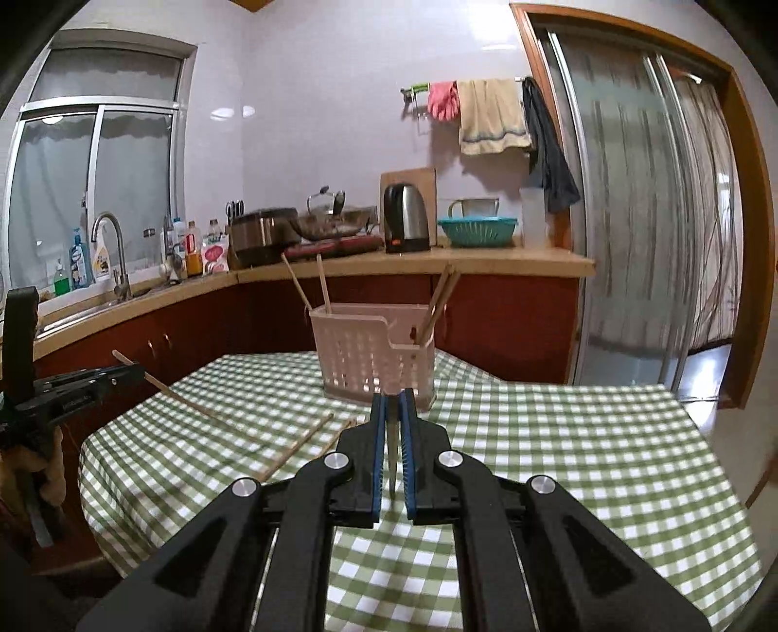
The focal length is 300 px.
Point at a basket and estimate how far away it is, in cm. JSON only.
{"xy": [365, 349], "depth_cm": 41.9}
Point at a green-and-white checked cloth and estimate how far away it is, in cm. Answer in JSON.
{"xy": [625, 450], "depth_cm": 26.6}
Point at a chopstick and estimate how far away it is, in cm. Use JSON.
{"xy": [212, 415], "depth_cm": 42.9}
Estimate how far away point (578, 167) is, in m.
0.993
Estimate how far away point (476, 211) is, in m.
0.984
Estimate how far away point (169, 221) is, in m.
1.017
